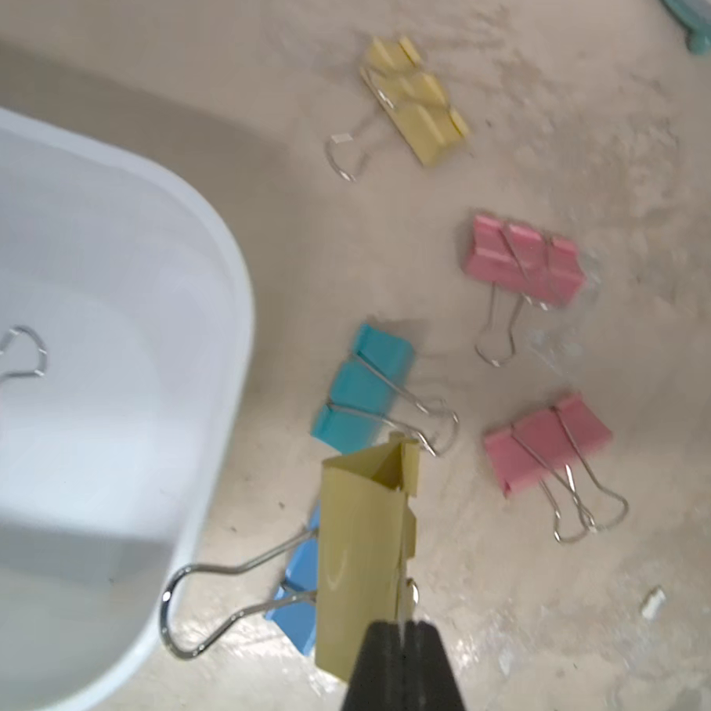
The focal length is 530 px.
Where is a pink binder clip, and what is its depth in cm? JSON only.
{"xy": [554, 438], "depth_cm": 23.6}
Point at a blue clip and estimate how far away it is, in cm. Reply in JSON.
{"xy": [293, 618], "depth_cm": 21.6}
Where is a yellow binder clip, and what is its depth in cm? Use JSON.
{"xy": [407, 89], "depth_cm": 23.0}
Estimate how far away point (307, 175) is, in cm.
23.8
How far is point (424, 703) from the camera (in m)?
0.073
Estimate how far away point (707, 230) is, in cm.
26.9
